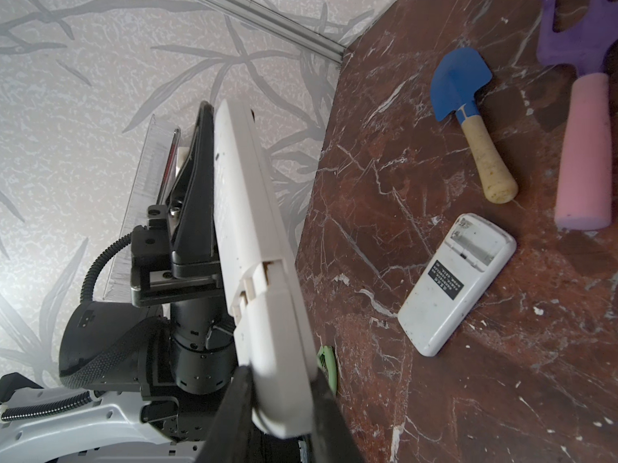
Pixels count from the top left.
What's the 3D distance the blue shovel seen at 463,74 to the small white remote seen at 474,252? Use millimeters. Answer in a sentence. -> The real-world distance between the blue shovel seen at 463,74 and the small white remote seen at 474,252 is approximately 194 millimeters.
Which of the blue shovel and the small white remote is at the front, depth-wise? Answer in a sentence. -> Looking at the blue shovel and the small white remote, what sits nearer the lens is the small white remote.
What size is the small white remote along its longest edge? Use millimeters. Answer in a sentence. -> In real life, the small white remote is about 133 millimeters long.
